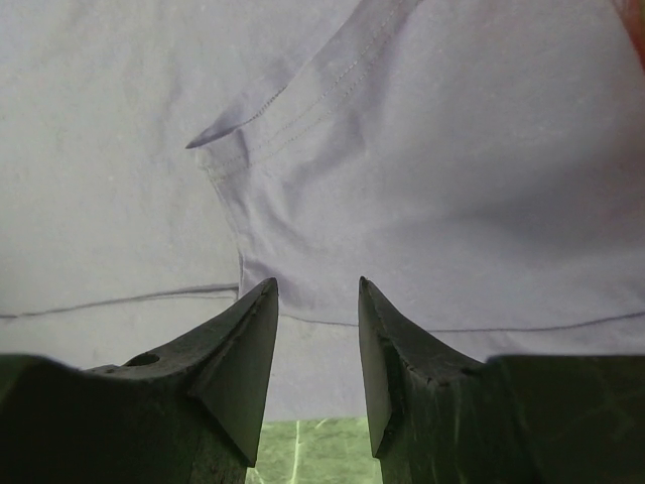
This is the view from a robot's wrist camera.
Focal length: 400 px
How distant is the cloth at (448,156) from the gripper fingertips?
Answer: 8.7 centimetres
